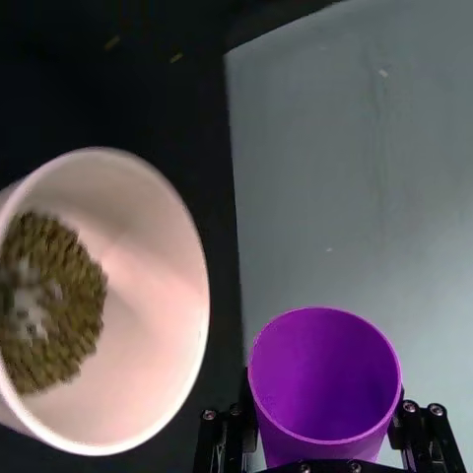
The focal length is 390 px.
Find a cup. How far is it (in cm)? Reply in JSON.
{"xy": [133, 224], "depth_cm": 22.5}
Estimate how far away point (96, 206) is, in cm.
21.0
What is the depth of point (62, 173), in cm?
16.4
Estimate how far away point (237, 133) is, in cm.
82.1
